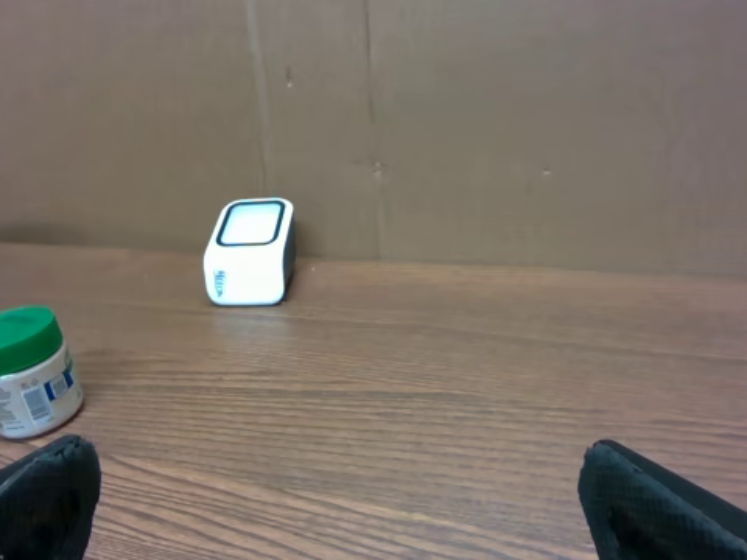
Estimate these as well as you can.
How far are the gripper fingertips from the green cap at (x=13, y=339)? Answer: roughly 14.4 inches
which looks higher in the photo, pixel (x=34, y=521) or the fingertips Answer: the fingertips
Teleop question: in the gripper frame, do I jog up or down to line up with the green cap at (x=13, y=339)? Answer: down
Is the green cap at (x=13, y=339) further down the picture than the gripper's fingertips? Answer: no
